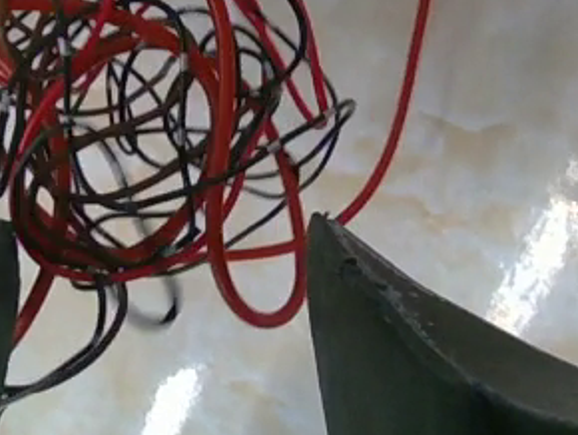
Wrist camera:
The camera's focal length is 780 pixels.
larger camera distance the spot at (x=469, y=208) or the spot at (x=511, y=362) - The spot at (x=469, y=208).
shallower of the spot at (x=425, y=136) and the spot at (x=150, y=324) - The spot at (x=425, y=136).
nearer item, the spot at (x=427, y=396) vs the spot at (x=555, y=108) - The spot at (x=427, y=396).
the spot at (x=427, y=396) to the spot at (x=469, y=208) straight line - 16.6 cm.
